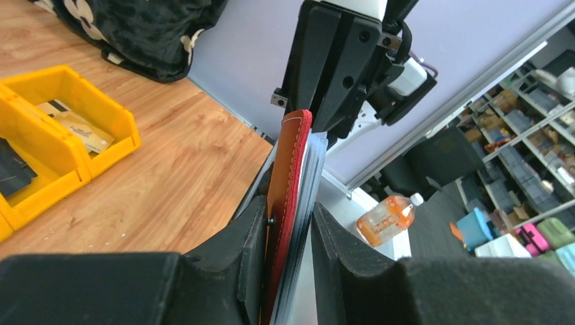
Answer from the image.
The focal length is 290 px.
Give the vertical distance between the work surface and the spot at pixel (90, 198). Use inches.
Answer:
About 0.0 inches.
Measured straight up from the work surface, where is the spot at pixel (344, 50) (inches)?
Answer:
About 17.5 inches.
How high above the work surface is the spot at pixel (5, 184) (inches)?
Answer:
About 0.9 inches.
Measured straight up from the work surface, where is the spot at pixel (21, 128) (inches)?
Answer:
About 1.9 inches.
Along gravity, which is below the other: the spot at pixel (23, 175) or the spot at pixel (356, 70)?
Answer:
The spot at pixel (23, 175).
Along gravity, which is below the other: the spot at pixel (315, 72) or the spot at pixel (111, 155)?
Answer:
The spot at pixel (111, 155).
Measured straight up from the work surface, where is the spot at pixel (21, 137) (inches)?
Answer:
About 1.2 inches.
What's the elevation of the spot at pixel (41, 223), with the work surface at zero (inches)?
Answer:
About 0.0 inches.
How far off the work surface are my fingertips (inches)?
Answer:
About 15.5 inches.
